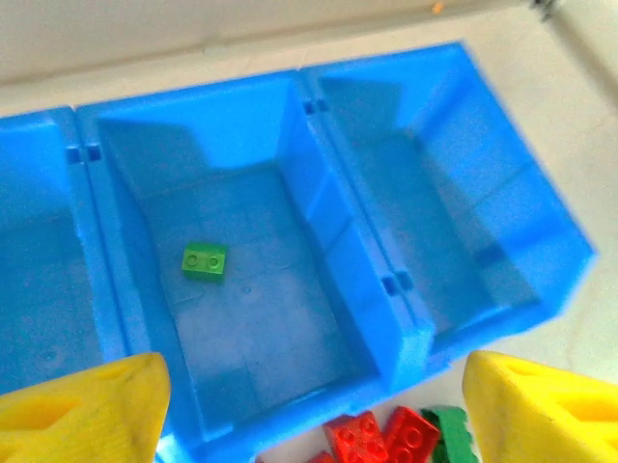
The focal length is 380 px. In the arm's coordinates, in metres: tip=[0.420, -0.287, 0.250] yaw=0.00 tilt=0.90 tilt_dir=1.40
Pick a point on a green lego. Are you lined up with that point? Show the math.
Green lego: pixel (205, 258)
Where the gripper would land if it went straight down: (257, 394)
Error right in the image ≈ -0.048 m
Error up in the image ≈ 0.097 m
Image right, in the arm's axes = (cos(yaw), sin(yaw)) = (cos(0.00), sin(0.00)) = (1.000, 0.000)
Image up, in the arm's axes = (-sin(yaw), cos(yaw)) = (0.000, 1.000)
Move = error right * image right + error up * image up = -0.048 * (1.000, 0.000) + 0.097 * (0.000, 1.000) = (-0.048, 0.097) m
New position = tip + move = (0.420, -0.287) + (-0.048, 0.097) = (0.372, -0.190) m
Length of the move = sqrt((-0.048)^2 + 0.097^2) = 0.108 m
Lined up (within 0.02 m)? 0.108 >= 0.02, so no
